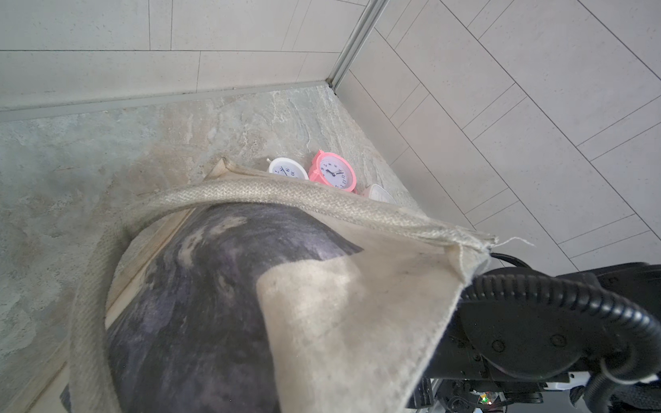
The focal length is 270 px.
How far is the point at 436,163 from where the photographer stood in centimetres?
77.2

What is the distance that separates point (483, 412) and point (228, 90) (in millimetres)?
807

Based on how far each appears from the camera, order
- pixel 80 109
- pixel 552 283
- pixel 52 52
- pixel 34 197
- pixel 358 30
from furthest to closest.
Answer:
pixel 358 30 → pixel 80 109 → pixel 52 52 → pixel 34 197 → pixel 552 283

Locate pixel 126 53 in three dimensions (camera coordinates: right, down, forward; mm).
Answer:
(-336, -236, 422)

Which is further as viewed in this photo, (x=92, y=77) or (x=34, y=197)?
(x=92, y=77)

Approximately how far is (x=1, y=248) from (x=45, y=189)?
8.5 cm

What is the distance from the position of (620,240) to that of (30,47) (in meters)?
1.062

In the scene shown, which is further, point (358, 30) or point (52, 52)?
point (358, 30)

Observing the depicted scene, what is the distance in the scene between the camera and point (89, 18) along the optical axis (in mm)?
362

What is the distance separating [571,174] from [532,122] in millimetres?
127

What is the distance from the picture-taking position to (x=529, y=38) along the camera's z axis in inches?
23.47

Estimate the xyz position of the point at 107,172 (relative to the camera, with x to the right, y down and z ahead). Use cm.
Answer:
(-34.1, -4.8, 37.9)

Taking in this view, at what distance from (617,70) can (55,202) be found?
927 millimetres

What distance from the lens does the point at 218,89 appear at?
0.603 metres

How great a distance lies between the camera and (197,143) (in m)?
0.489

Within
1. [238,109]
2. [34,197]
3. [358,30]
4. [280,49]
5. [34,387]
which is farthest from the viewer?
[358,30]

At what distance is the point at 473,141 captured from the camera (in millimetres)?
705

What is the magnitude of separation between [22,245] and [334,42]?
2.452 ft

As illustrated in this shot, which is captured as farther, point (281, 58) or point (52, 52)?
point (281, 58)

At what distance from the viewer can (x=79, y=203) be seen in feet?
1.112

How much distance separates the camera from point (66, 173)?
0.349 meters

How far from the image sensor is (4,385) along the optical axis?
22.8 cm

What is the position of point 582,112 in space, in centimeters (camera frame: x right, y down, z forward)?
(48.2, -16.8, 58.4)
